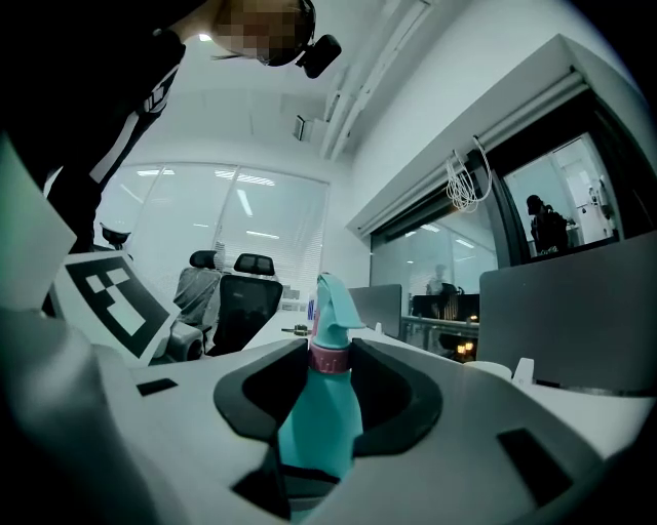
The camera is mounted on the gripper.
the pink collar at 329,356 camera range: 0.09 metres
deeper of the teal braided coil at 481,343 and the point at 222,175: not in the image
